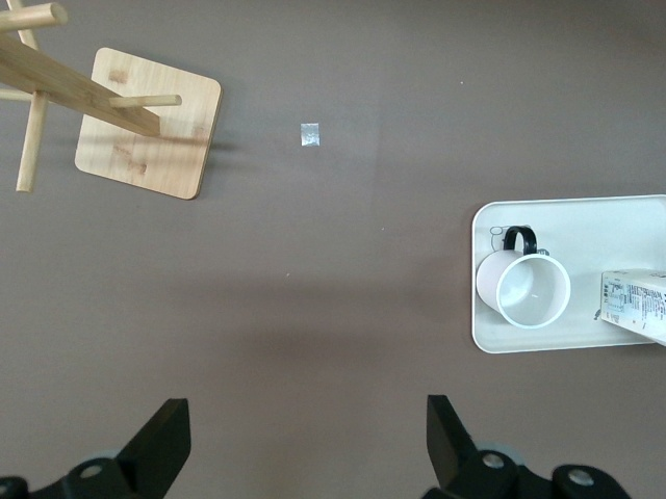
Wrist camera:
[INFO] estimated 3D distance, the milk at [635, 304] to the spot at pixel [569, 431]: 22.2 centimeters
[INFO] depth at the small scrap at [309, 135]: 53.8 centimeters
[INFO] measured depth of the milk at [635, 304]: 53.9 centimeters
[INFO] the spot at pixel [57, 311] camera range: 55.1 centimeters
